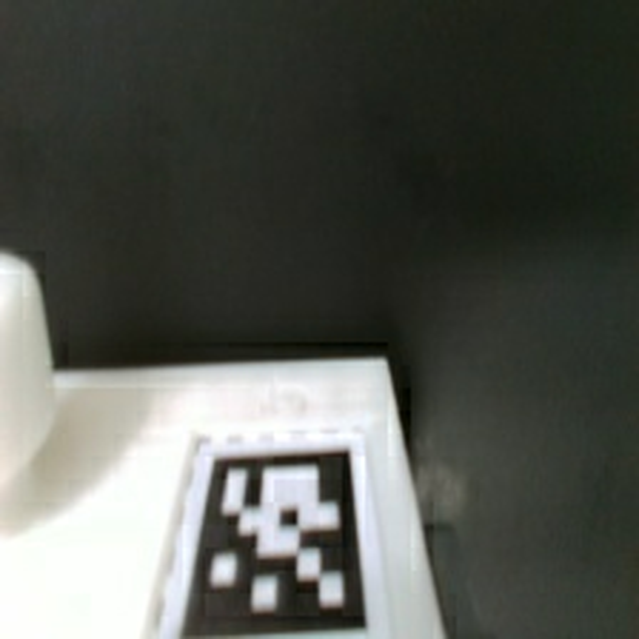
- Camera distance of the spot at pixel x=435, y=61 in m?
- 0.076 m.
- How far into the scene is the spot at pixel x=186, y=144, counting from the camera in m?
- 0.077 m.
- Roughly how far is the spot at pixel x=512, y=246 from the spot at pixel x=186, y=144 in the actual scene in m?
- 0.060 m.
- Where along the depth axis is the spot at pixel x=383, y=343, counting from the camera in m?
- 0.087 m.
- Range to the spot at pixel x=512, y=246 in m?
- 0.084 m.
- The spot at pixel x=580, y=577 and the spot at pixel x=172, y=152: which one is nearer to the camera?
- The spot at pixel x=172, y=152.
- Work out how far the spot at pixel x=551, y=98 is from the camera's viewpoint. (Unit: m)
- 0.079 m.
